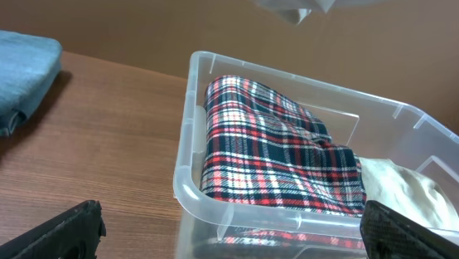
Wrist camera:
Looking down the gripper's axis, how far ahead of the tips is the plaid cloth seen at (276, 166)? 13.2 centimetres along the approach axis.
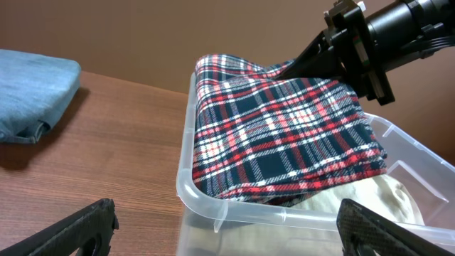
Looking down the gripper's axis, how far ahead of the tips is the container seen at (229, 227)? 5.4 centimetres along the approach axis.
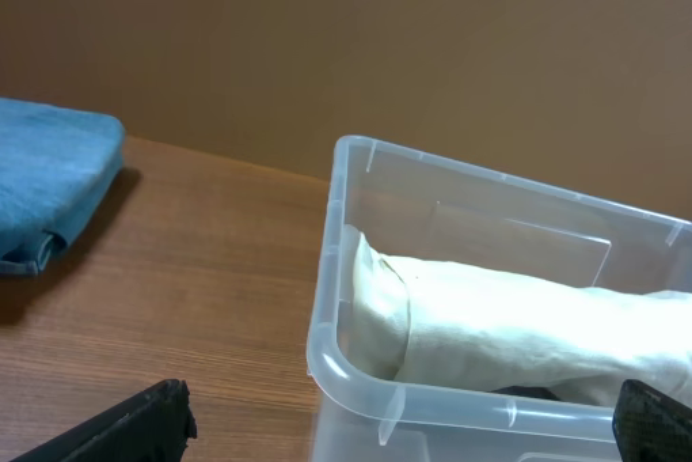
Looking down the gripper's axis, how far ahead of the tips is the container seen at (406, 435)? 5.1 centimetres along the approach axis.
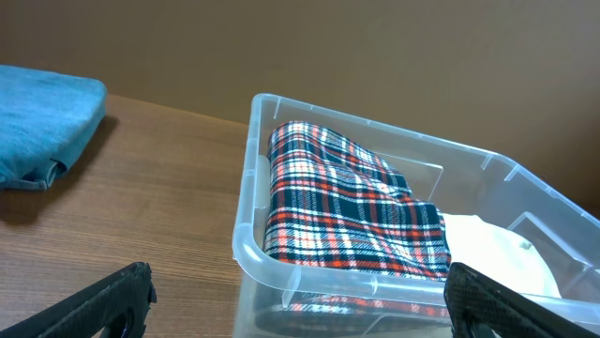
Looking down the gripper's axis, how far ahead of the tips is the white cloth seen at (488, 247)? 20.4 centimetres along the approach axis.
